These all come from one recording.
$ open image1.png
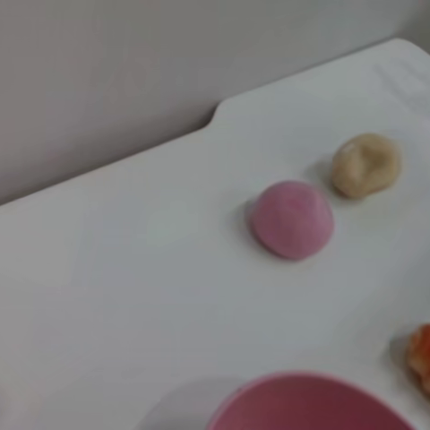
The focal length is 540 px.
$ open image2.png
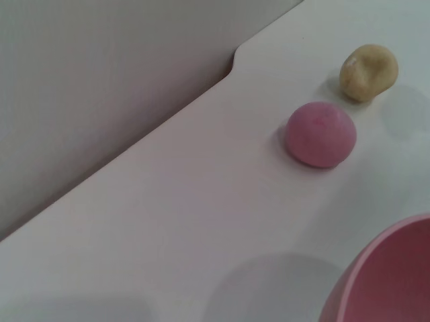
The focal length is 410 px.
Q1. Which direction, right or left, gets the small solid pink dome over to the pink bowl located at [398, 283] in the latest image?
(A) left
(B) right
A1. (B) right

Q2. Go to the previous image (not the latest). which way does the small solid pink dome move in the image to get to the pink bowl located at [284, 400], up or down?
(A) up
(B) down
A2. (B) down

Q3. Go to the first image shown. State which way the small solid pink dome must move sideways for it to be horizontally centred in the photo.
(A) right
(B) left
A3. (B) left

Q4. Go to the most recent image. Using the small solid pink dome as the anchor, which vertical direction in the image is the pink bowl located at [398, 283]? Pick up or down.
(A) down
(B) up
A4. (A) down

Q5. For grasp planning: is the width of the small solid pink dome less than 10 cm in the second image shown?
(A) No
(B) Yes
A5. (B) Yes

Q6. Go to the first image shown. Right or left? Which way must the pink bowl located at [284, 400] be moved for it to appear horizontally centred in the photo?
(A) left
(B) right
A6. (A) left

